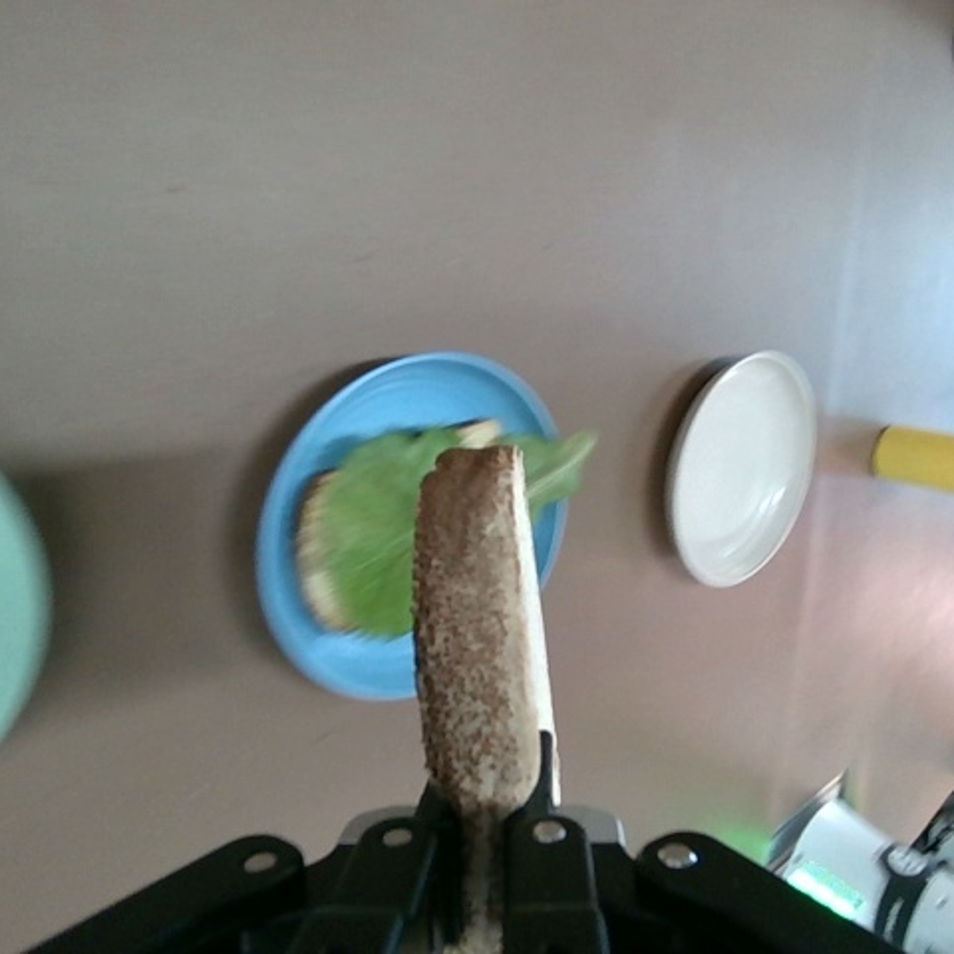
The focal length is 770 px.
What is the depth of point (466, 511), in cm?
14.4
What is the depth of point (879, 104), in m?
0.726
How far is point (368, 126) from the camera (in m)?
0.390
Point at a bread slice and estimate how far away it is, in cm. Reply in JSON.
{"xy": [479, 617], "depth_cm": 13.8}
